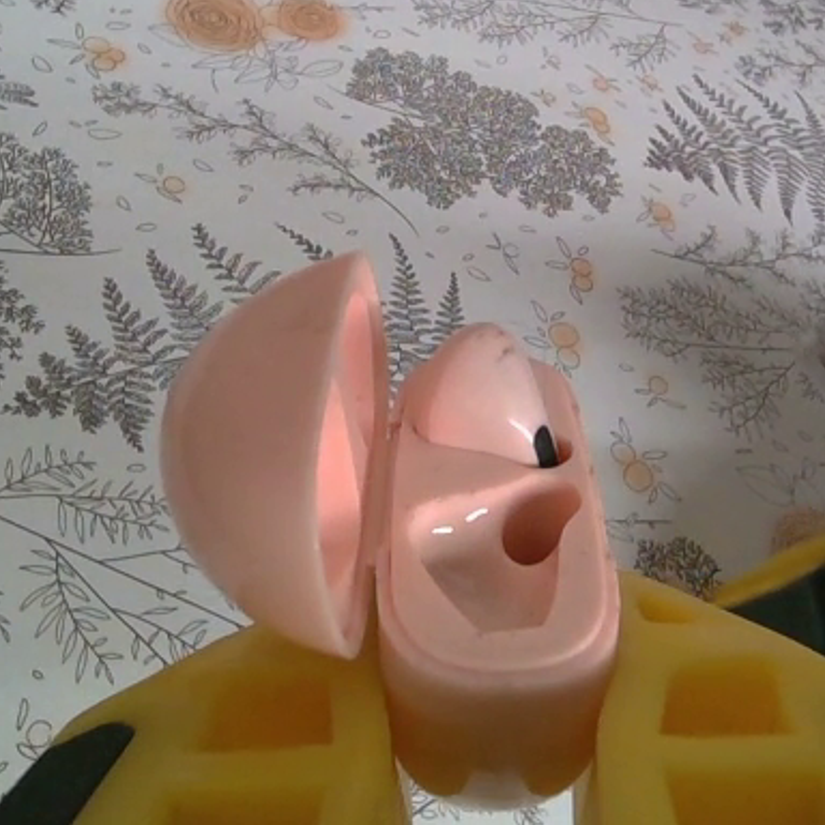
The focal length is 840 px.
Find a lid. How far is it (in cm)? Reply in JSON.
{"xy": [276, 415], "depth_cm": 6.4}
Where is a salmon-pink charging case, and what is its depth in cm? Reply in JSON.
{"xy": [323, 501], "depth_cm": 6.1}
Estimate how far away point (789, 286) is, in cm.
39.5
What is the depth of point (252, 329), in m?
0.073
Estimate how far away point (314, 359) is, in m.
0.070
